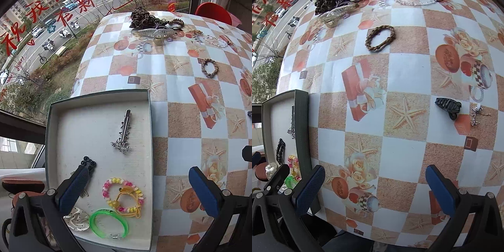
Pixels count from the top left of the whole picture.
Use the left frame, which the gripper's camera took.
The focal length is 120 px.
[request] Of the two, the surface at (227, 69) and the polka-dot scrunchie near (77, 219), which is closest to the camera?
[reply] The polka-dot scrunchie near (77, 219)
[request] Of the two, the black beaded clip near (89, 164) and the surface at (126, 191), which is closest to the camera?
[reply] The surface at (126, 191)
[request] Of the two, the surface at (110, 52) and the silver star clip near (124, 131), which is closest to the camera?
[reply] The silver star clip near (124, 131)
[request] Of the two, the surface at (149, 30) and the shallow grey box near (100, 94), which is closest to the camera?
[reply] The shallow grey box near (100, 94)
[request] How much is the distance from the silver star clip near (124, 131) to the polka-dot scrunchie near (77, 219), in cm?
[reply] 20.5 centimeters
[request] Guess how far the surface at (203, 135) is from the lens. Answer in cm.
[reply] 18.6 centimeters
